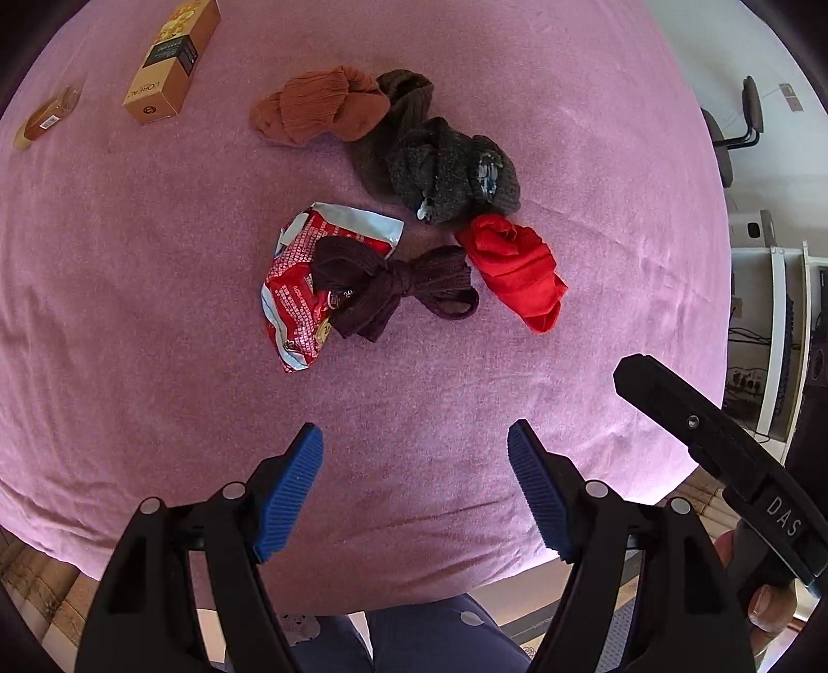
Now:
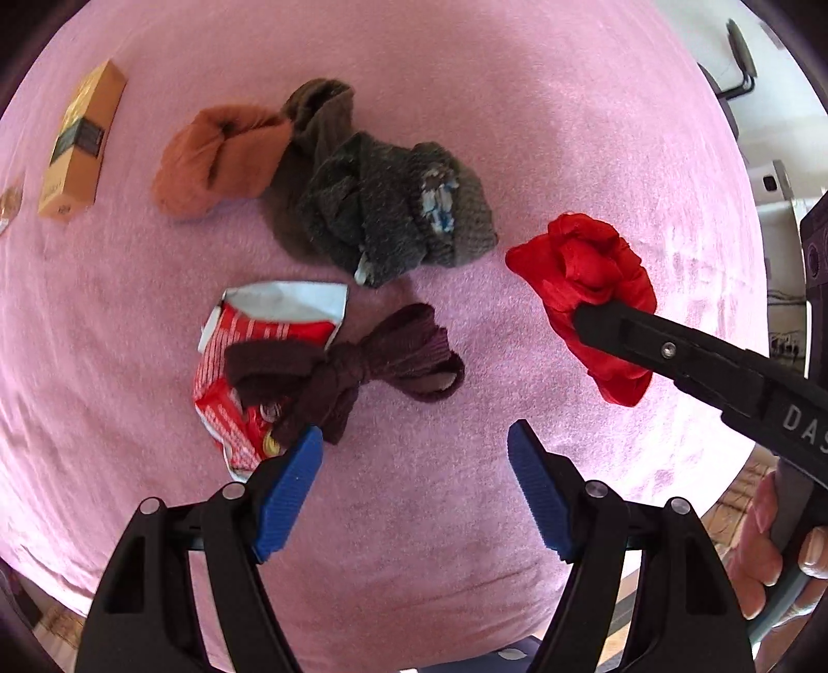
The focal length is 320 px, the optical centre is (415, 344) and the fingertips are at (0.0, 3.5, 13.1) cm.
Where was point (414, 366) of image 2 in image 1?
[449, 288]
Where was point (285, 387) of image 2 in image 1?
[353, 281]
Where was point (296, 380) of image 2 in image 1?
[365, 279]
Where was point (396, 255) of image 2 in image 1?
[452, 202]
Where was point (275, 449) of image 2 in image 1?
[324, 339]
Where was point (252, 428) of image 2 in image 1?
[316, 310]
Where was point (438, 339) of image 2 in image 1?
[466, 272]
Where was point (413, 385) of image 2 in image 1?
[439, 306]
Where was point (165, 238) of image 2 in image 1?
[256, 155]
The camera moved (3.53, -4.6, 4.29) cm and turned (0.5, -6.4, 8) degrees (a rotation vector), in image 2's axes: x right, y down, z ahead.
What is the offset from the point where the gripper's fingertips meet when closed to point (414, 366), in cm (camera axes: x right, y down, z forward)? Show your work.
In image 1: (449, 288)
Lens distortion: small
With the camera's turn undone = (449, 288) rotated by (-0.5, 6.4, -8) degrees = (477, 283)
Shift in y = 283 - 366 = -83 px
Pixels from centre = 283 - 344 = -61 px
Depth = (focal length * move down - pixels from centre * move ahead) / shift = (320 * (-4.6) - (-61) * 4.29) / (-83) = (-1472 - (-261.69)) / (-83) = -1210.31 / (-83) = 14.6 cm
Right of the camera = (x - centre x) * depth / focal length = (414 - 415) * 14.6 / 320 = 0.0 cm
Down from the camera = (y - centre y) * depth / focal length = (366 - 344) * 14.6 / 320 = 1.0 cm
Offset = (right, down, depth) - fingertips = (0.0, 1.0, 14.6) - (0.0, 3.5, 13.1) = (0.0, -2.5, 1.5) cm
Would the fingertips close on that exact spot? no
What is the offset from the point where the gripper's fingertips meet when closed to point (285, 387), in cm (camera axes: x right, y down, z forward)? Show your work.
In image 1: (353, 281)
Lens distortion: small
With the camera's turn undone = (353, 281) rotated by (-0.5, 6.4, -8) degrees = (382, 292)
Shift in x = 382 - 285 = 97 px
Pixels from centre = 382 - 415 = -33 px
Depth = (focal length * move right - pixels from centre * move ahead) / shift = (320 * 3.53 - (-33) * 4.29) / 97 = (1129.6 - (-141.57)) / 97 = 1271.17 / 97 = 13.1 cm
Right of the camera: about -5.7 cm
Down from the camera: about 1.9 cm
Offset = (right, down, depth) - fingertips = (-5.7, 1.9, 13.1) - (0.0, 3.5, 13.1) = (-5.7, -1.6, 0.0) cm
Would the fingertips close on that exact spot? no
